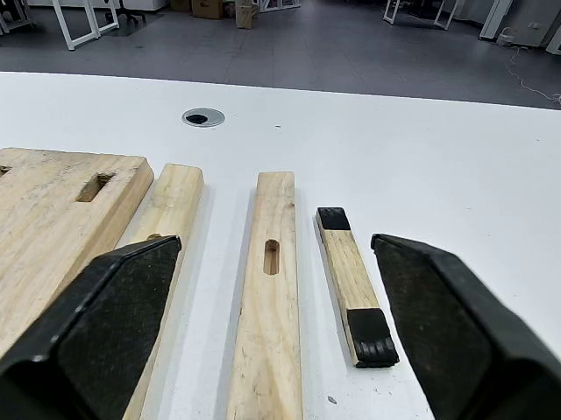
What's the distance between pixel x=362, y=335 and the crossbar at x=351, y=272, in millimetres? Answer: It comes to 46 millimetres.
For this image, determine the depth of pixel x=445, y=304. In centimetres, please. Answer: Roughly 6.2 centimetres.
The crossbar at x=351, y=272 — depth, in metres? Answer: About 0.196 metres from the camera.
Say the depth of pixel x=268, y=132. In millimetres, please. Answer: Estimated at 363 millimetres.
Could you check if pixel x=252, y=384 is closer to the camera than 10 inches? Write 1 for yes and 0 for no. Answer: 1
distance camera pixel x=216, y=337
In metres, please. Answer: About 0.169 metres.
